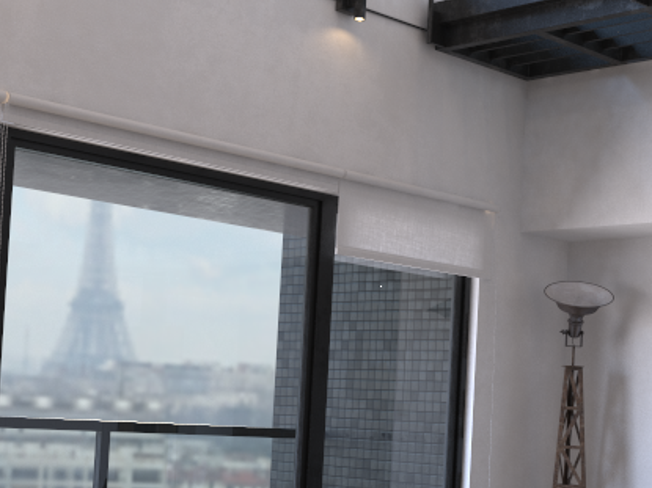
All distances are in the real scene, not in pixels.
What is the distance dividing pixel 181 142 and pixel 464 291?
183 centimetres

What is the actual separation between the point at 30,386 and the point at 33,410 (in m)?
0.09

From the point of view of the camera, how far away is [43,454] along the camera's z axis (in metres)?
4.98

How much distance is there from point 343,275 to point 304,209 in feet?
1.17

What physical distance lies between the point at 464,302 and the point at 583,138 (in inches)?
37.6

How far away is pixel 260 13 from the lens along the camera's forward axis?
570 cm

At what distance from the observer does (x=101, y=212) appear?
17.1ft

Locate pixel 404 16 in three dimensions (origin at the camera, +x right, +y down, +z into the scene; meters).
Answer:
(0.35, -1.01, 6.30)

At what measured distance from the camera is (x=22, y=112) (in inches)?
193

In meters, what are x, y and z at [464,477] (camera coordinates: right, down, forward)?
(0.65, 1.10, 6.48)

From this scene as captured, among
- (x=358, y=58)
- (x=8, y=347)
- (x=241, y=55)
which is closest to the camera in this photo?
(x=8, y=347)

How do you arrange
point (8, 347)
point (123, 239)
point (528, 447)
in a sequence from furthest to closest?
point (528, 447), point (123, 239), point (8, 347)

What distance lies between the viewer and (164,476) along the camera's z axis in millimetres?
5338

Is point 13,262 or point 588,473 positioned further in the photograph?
point 588,473

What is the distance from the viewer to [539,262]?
6898 mm

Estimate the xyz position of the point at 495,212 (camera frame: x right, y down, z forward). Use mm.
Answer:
(807, -147, 6629)

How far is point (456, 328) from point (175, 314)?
1.65 metres

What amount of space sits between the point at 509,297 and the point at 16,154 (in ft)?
8.86

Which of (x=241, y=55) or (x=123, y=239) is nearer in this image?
(x=123, y=239)

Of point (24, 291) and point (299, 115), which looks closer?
point (24, 291)

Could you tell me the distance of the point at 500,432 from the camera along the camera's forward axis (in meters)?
6.62

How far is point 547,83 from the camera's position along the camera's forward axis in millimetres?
6794

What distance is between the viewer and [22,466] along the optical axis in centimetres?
491
